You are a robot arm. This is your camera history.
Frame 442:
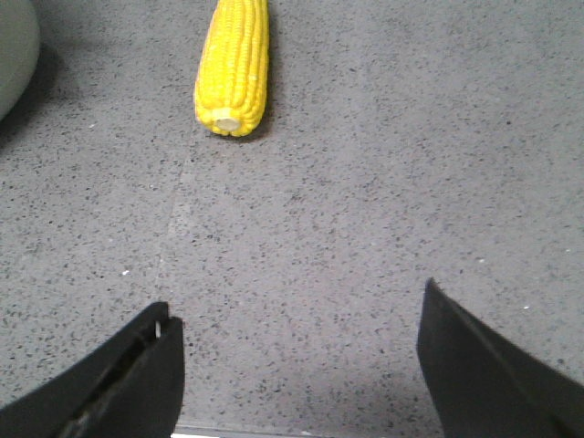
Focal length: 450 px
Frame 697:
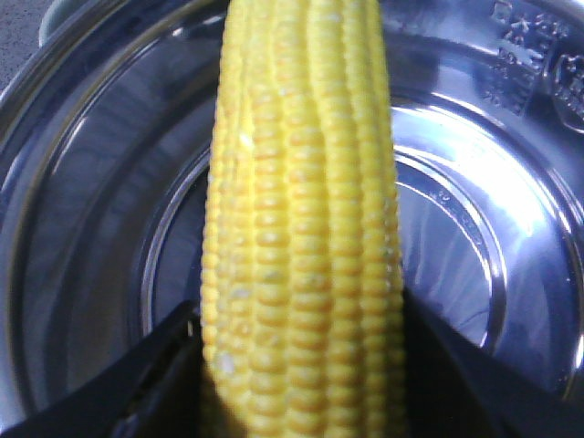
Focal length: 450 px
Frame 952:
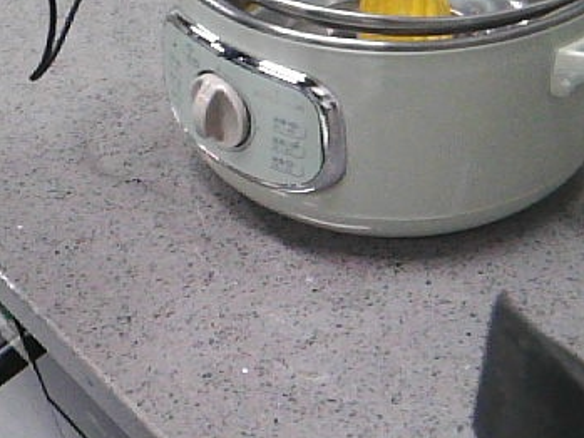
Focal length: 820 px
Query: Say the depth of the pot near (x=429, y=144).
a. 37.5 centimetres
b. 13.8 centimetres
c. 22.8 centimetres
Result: a.
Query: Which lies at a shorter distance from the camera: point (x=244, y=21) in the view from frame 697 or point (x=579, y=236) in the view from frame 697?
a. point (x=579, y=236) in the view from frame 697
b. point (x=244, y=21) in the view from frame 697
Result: b.
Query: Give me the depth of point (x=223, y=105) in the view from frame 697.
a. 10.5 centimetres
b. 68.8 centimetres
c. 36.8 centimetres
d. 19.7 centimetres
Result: a.
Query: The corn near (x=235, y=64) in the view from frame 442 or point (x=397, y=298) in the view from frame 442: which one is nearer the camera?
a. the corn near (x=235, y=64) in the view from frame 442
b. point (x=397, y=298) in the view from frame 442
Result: b.
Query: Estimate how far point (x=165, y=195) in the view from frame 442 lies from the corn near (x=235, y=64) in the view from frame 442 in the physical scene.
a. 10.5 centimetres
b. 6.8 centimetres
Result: a.
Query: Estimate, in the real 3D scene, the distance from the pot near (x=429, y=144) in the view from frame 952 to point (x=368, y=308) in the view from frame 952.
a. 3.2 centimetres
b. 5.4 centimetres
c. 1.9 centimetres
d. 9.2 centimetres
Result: d.
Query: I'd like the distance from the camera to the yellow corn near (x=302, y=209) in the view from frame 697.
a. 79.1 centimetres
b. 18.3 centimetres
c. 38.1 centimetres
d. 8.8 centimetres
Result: d.
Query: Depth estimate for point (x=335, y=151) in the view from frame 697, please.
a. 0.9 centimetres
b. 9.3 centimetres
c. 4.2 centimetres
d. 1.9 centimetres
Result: b.
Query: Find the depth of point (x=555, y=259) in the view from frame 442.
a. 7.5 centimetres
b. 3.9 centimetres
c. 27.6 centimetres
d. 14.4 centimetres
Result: c.
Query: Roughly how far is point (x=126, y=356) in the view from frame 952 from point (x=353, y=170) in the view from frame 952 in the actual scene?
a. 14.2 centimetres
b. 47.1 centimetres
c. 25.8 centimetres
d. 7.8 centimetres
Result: a.
